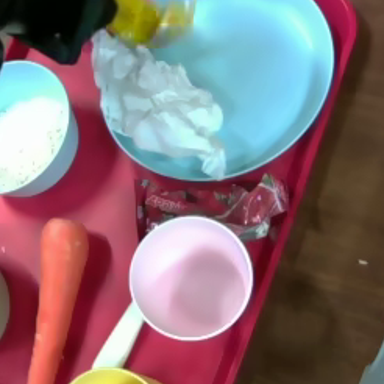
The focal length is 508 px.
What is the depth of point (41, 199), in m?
0.451
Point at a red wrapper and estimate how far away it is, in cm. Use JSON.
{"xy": [209, 205], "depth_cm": 38.0}
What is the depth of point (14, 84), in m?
0.448
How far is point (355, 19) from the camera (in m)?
0.379
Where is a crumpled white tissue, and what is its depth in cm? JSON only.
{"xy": [163, 91], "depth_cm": 39.5}
